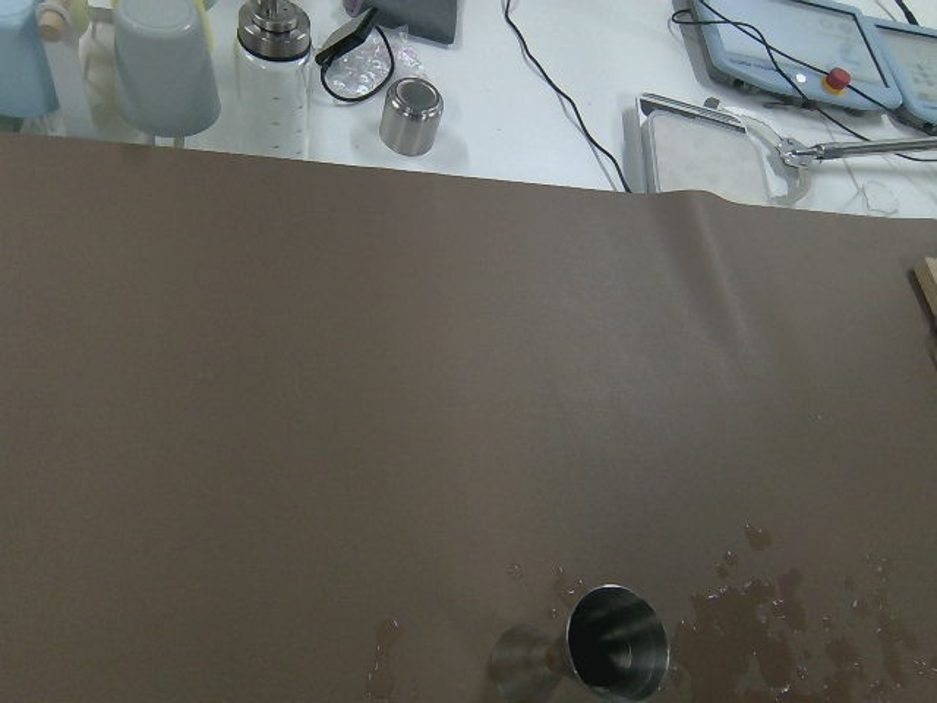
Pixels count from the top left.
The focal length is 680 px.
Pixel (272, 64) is 4.5 centimetres above the table.
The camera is 39.9 centimetres above the table.
